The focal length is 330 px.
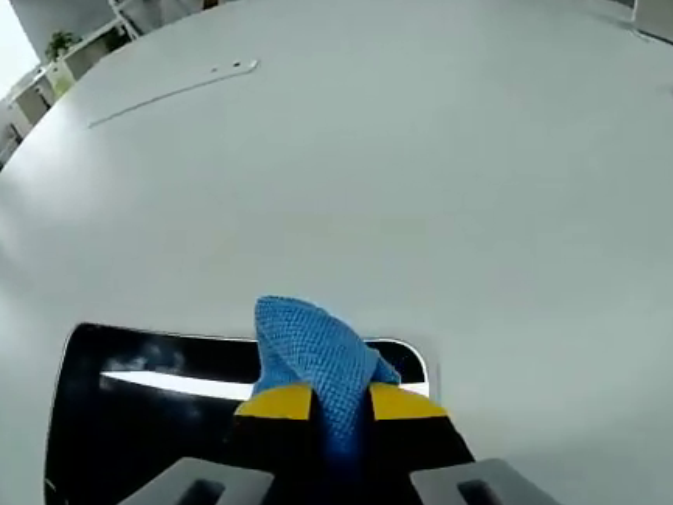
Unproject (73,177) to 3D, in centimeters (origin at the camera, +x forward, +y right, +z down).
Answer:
(30.2, -32.7, -9.0)

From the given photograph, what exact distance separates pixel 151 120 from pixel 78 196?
0.427 feet

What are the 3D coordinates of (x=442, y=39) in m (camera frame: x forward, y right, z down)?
(0.320, 0.132, -0.256)

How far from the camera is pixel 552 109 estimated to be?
0.730 feet

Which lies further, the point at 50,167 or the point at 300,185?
the point at 50,167

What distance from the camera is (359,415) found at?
0.092m

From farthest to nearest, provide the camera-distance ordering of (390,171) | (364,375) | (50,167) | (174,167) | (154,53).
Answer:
(154,53)
(50,167)
(174,167)
(390,171)
(364,375)

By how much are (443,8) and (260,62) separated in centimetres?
31.6

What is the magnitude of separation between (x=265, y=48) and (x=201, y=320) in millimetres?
391

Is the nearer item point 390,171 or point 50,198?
point 390,171

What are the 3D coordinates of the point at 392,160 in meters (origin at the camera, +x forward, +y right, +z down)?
(0.213, 0.038, -0.062)

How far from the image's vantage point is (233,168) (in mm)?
237

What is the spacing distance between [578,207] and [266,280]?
0.200 metres

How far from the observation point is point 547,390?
4.67 inches

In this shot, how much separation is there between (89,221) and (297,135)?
0.213m

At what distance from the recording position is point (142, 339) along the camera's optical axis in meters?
0.160

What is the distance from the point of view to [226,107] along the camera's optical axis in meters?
0.301

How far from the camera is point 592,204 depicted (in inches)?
6.53

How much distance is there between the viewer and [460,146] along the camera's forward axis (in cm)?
21.1

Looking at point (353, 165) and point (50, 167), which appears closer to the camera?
point (353, 165)

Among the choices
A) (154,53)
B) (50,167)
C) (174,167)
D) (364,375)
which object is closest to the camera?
(364,375)

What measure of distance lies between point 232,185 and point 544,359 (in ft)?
0.739

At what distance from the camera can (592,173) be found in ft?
0.586
